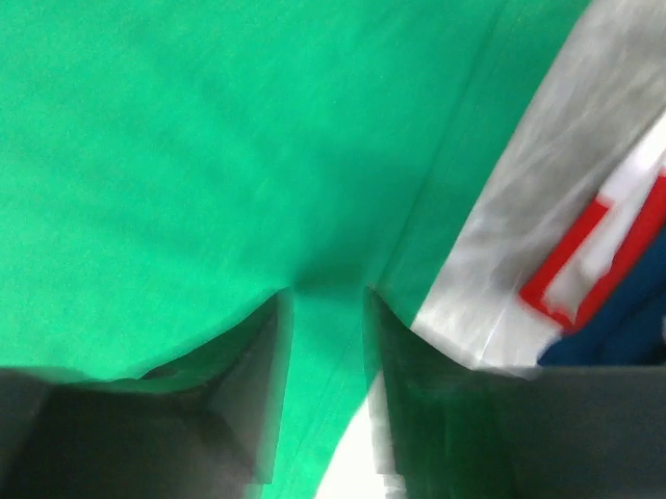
Of the spot at pixel (324, 68) and the spot at pixel (343, 222), which one is farther from the camera?

The spot at pixel (343, 222).

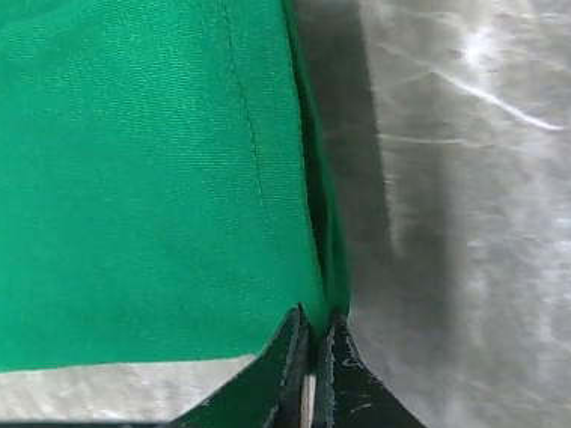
Of the spot at pixel (83, 397) and the spot at pixel (351, 244), which one is farther from the camera?

The spot at pixel (83, 397).

